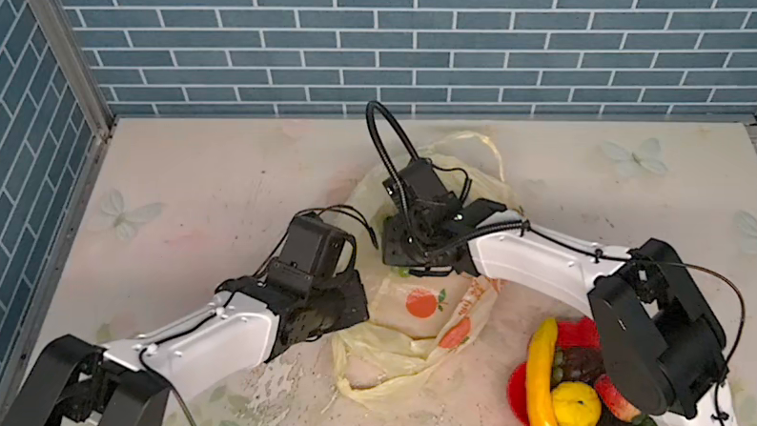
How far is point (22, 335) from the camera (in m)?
1.02
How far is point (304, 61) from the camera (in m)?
1.18
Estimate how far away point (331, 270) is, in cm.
75.9
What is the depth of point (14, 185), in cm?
101.1
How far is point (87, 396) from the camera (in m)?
0.50
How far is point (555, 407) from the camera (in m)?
0.84
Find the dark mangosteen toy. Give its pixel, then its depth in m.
(571, 364), 0.890 m
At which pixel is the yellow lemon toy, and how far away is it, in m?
(577, 407), 0.844 m
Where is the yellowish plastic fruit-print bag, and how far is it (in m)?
(416, 326), 0.982 m
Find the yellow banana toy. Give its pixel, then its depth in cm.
(540, 358), 87.2 cm
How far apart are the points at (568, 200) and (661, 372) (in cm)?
54.8
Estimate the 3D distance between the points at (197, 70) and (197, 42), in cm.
6.7
